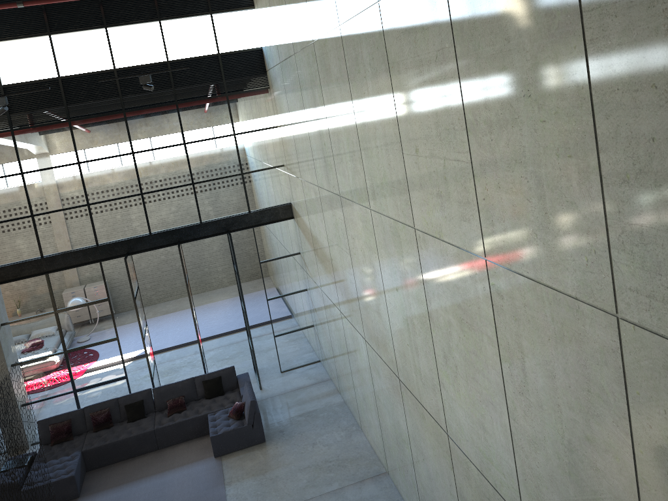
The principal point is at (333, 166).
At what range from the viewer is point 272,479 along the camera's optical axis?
9473mm

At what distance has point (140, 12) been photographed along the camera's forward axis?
1192 centimetres

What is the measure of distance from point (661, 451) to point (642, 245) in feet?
3.73

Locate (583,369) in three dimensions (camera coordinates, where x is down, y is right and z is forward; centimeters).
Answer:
(125, 154, 354)

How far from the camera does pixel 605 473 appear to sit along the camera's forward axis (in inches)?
139

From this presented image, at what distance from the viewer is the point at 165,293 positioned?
20.2m

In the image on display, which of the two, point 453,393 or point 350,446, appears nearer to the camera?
point 453,393

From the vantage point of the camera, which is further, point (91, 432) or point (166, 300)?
point (166, 300)

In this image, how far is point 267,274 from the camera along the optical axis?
512 inches

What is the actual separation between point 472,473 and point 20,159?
33.4ft

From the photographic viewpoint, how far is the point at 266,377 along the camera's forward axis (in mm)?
13148

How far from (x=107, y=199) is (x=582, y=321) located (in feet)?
34.7

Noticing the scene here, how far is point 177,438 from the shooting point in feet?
36.1

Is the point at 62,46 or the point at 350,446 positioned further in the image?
the point at 62,46

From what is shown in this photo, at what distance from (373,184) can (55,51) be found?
8099mm

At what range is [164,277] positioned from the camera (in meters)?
20.1

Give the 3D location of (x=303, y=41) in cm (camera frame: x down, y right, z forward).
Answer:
(-194, -47, 883)

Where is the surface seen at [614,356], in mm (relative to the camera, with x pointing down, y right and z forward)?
(1070, 1585, 3230)

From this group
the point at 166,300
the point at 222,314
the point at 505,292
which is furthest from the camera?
the point at 166,300

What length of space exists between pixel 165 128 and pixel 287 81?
323 centimetres

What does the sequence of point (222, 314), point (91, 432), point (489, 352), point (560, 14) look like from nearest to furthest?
point (560, 14), point (489, 352), point (91, 432), point (222, 314)

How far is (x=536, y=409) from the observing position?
13.8 feet

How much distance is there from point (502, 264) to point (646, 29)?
2.15 meters
